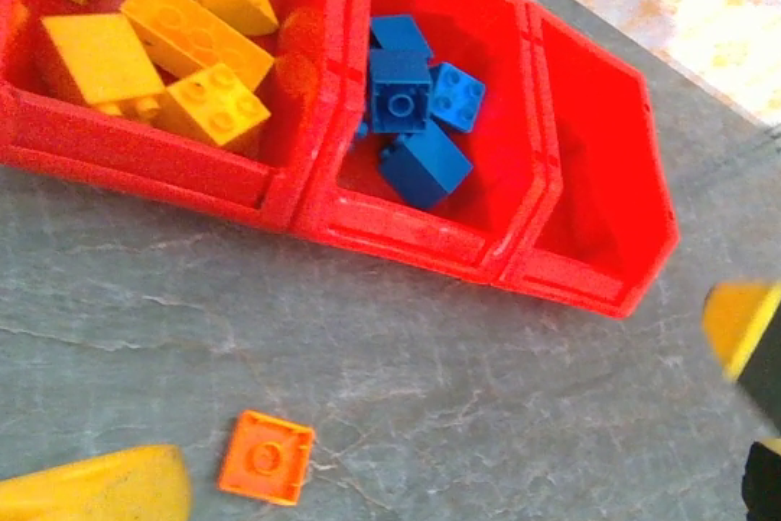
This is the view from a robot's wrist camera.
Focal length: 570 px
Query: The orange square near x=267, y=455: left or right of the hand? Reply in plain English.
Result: To line up with the orange square near x=267, y=455, the gripper must shift left.
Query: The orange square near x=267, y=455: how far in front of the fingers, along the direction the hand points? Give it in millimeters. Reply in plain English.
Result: In the gripper's forward direction, the gap from the tips to the orange square near x=267, y=455 measures 110 mm.
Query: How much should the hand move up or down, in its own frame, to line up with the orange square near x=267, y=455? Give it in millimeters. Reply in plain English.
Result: The up/down move of the end effector in its own frame that lines it up with the orange square near x=267, y=455 is 107 mm down.
